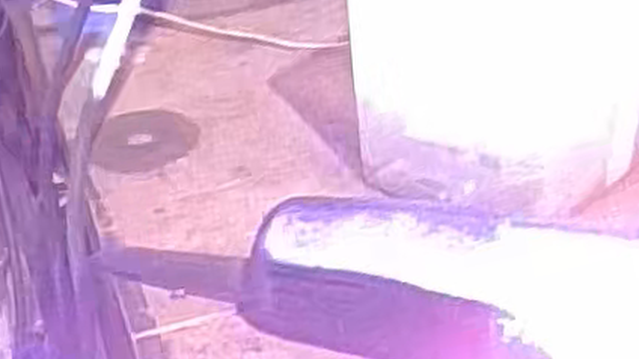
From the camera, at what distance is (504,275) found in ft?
1.18

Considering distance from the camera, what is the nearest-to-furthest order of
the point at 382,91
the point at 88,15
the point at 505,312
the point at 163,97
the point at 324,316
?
the point at 505,312, the point at 324,316, the point at 382,91, the point at 163,97, the point at 88,15

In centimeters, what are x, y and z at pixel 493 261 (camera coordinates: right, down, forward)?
(6.4, 3.1, 36.0)

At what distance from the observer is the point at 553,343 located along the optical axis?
365 millimetres

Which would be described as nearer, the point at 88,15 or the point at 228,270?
the point at 228,270

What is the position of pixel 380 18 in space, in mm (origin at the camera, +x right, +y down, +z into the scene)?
(30, -80, 486)

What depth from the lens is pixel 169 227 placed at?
1.639ft

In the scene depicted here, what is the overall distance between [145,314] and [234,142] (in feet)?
0.54

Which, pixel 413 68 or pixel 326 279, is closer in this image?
pixel 326 279

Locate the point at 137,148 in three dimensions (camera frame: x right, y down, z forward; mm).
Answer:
(-111, -19, 573)

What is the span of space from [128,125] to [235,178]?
0.324 feet

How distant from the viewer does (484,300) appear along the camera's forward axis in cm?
35.9

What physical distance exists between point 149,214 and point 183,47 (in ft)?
0.70

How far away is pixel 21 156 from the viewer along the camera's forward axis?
0.91 meters

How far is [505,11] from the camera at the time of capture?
52.1 cm

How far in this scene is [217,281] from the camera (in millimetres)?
432

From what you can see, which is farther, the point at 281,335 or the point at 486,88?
the point at 486,88

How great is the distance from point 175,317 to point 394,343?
0.347 ft

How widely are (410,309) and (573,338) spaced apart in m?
0.06

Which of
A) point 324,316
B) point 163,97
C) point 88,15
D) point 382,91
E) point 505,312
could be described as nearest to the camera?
point 505,312

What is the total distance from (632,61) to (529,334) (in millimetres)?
222

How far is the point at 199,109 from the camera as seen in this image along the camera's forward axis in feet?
1.99

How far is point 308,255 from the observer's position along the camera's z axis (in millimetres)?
383
